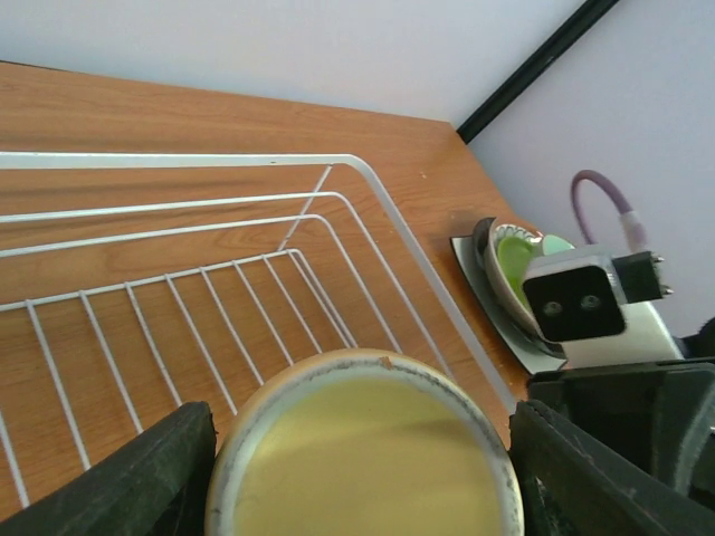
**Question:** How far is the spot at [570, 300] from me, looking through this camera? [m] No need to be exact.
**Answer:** 0.22

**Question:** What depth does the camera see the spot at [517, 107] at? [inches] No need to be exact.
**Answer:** 33

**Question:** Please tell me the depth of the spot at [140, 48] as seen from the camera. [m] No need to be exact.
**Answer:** 0.42

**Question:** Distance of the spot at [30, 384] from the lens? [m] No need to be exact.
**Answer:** 0.26

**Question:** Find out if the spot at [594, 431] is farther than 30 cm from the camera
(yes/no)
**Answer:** No

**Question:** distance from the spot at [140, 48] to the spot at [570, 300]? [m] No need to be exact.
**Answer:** 0.44

